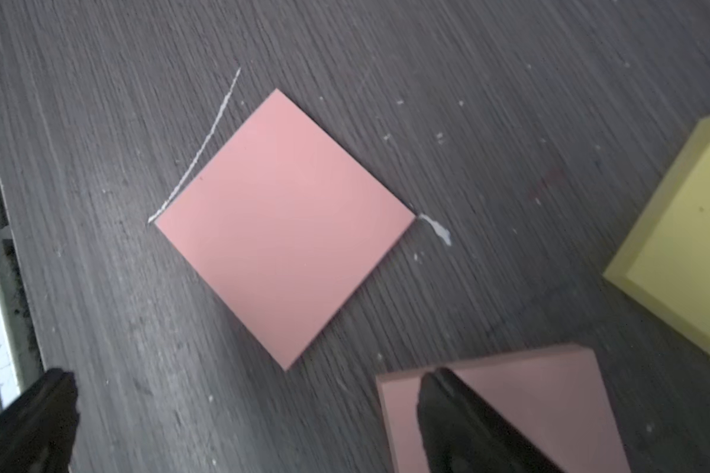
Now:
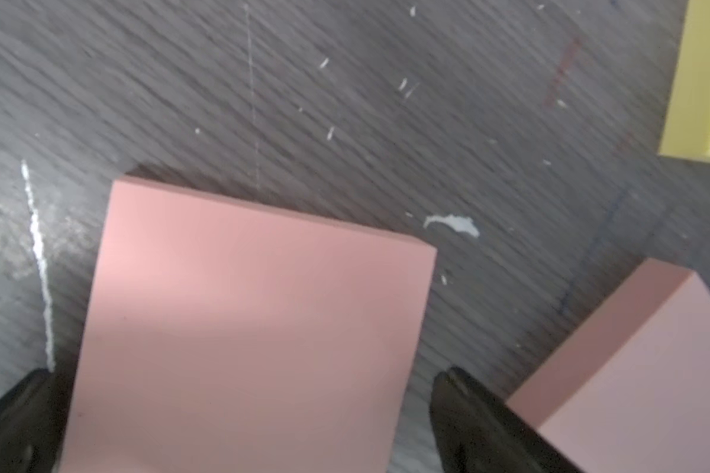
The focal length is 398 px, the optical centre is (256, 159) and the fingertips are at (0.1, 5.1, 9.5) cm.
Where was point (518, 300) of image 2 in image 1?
[459, 304]
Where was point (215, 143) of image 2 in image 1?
[326, 108]
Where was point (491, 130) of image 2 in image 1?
[483, 189]
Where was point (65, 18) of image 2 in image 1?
[291, 23]
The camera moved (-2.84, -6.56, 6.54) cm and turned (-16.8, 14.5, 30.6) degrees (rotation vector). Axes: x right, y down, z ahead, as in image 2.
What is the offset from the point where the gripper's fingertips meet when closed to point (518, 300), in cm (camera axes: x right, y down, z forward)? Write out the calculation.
Match in image 1: (459, 304)
Lens distortion: small
With the camera's turn undone = (459, 304) rotated by (16.8, -14.5, -30.6) degrees = (355, 96)
Shift in y = 96 - 300 = -204 px
Pixels from centre = 96 - 159 = -63 px
Depth = (focal length · move down - pixels from centre · move ahead) / shift = (398 · (-6.56) - (-63) · 6.54) / (-204) = (-2610.88 - (-412.02)) / (-204) = -2198.86 / (-204) = 10.8 cm
Right of the camera ≈ 7.1 cm
Down from the camera ≈ 3.6 cm
Offset = (right, down, depth) - fingertips = (7.1, 3.6, 10.8) - (0.1, 5.1, 9.5) = (7.0, -1.5, 1.3) cm
If I closed now, would that point be between the fingertips? no
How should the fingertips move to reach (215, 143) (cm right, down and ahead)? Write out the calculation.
Match in image 1: (326, 108)
Lens distortion: small
With the camera's turn undone = (326, 108) rotated by (16.8, -14.5, -30.6) degrees = (159, -18)
Shift in y = -18 - 143 = -161 px
Pixels from centre = -18 - 159 = -177 px
Depth = (focal length · move down - pixels from centre · move ahead) / shift = (398 · (-6.56) - (-177) · 6.54) / (-161) = (-2610.88 - (-1157.58)) / (-161) = -1453.3 / (-161) = 9.0 cm
Right of the camera = (x - centre x) · depth / focal length = (215 - 256) · 9.0 / 398 = -0.9 cm
Down from the camera = (y - centre y) · depth / focal length = (143 - 159) · 9.0 / 398 = -0.4 cm
Offset = (right, down, depth) - fingertips = (-0.9, -0.4, 9.0) - (0.1, 5.1, 9.5) = (-1.0, -5.5, -0.5) cm
If I closed now, would that point be between the fingertips? no
